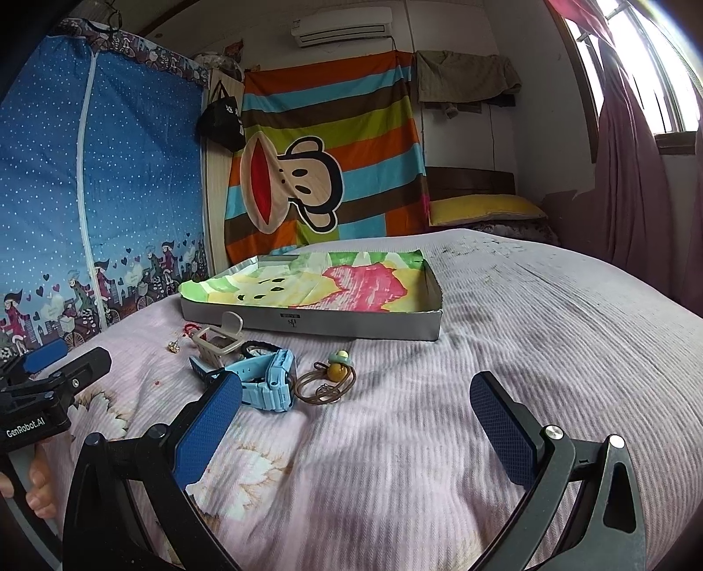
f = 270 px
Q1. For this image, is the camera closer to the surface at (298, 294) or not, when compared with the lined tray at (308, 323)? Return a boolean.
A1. False

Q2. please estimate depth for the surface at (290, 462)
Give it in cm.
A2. 14.8

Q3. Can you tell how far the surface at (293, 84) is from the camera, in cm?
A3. 145.4

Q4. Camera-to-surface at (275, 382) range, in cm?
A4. 18.4

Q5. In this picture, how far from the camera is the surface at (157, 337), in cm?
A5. 26.8

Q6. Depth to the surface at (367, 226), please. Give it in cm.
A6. 159.3

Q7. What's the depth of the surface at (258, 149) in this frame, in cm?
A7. 146.2

